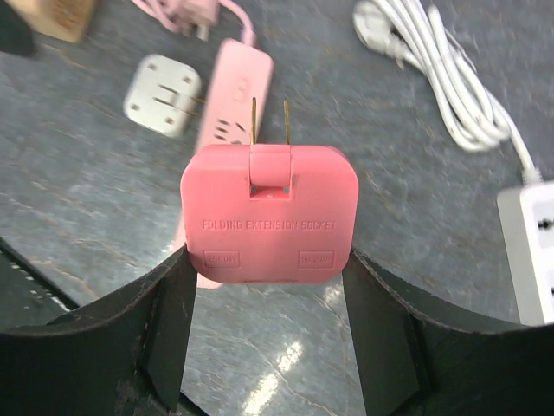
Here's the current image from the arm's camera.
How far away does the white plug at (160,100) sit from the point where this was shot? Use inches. Around 11.9 in.
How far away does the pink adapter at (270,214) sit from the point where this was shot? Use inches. Around 4.9 in.
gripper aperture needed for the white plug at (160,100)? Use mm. Around 60 mm.
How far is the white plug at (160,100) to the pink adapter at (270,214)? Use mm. Around 228 mm.
